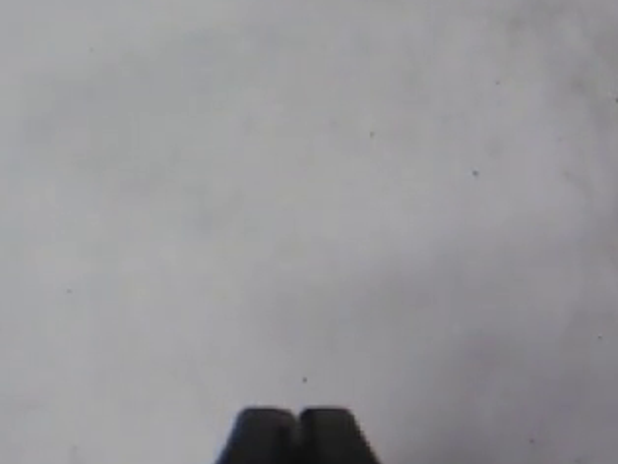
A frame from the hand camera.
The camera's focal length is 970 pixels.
Q1. Quick sanity check: the surface at (8, 449) more than 12 in out from the camera? Reply YES or NO.
A1. NO.

Q2. Quick sanity check: the surface at (144, 61) more than 20 in out from the camera? Reply YES or NO.
A2. NO.

Q3. Quick sanity check: the surface at (170, 313) more than 4 in out from the camera? Reply YES or NO.
A3. YES.

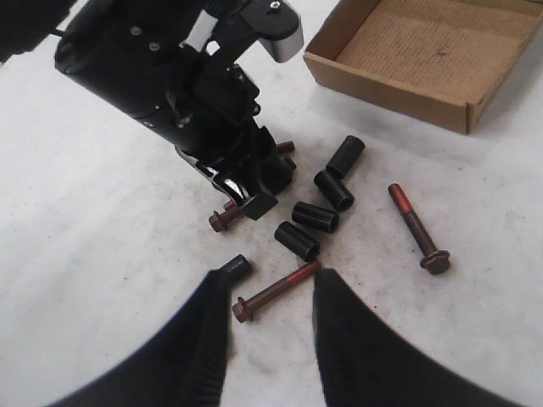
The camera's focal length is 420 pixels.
Q4. Quick sanity check: the surface at (59, 182) more than 8 in out from the camera? Reply YES or NO.
A4. YES.

Q5. Quick sanity check: the surface at (324, 58) more than 30 in out from the camera? Reply YES or NO.
A5. NO.

Q6. Quick sanity check: the surface at (239, 244) more than 20 in out from the camera? Reply YES or NO.
A6. NO.

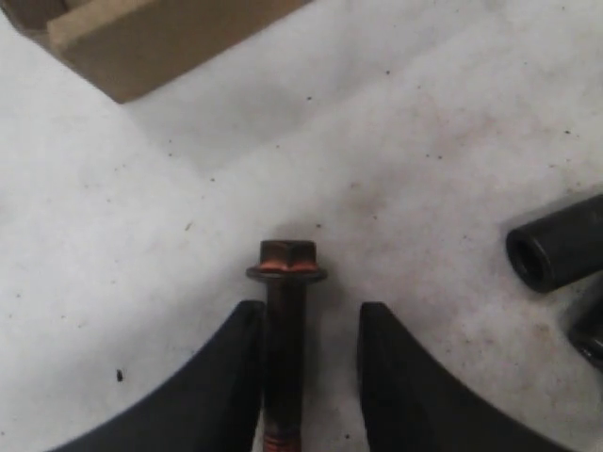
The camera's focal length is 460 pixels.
Q7. Quick sanity check: the surface at (161, 284) more than 10 in out from the camera? Reply YES or NO.
A7. NO.

Q8. Quick sanity check: the surface at (573, 278) more than 3 in out from the camera? Reply YES or NO.
A8. YES.

Q9. Quick sanity check: the surface at (236, 283) more than 8 in out from the camera? Reply YES or NO.
A9. NO.

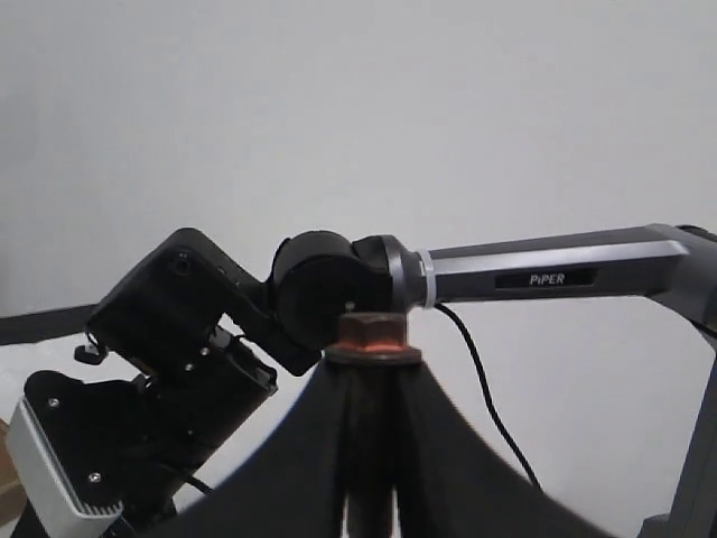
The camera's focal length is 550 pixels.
Q10. Quick sanity check: the surface at (579, 492) more than 10 in out from the camera? Reply YES or NO.
A10. YES.

Q11. Quick sanity check: the surface at (308, 209) more than 72 in out from the camera? Reply YES or NO.
A11. NO.

Q12. Quick sanity check: the surface at (31, 456) more than 5 in out from the camera? Reply YES or NO.
A12. YES.

